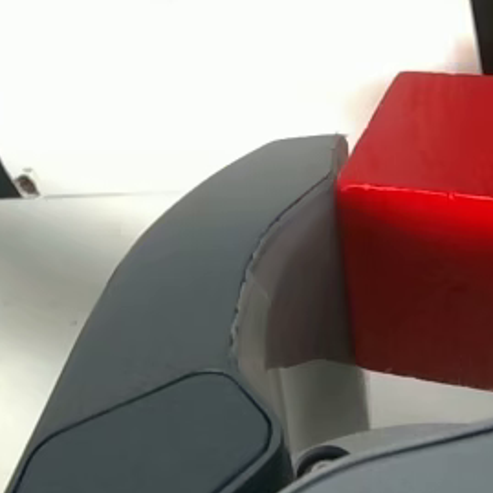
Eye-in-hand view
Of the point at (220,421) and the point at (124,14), the point at (124,14) is lower.
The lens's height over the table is 16.3cm.
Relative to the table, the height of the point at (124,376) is 12.2cm.
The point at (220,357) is 11.7cm above the table.
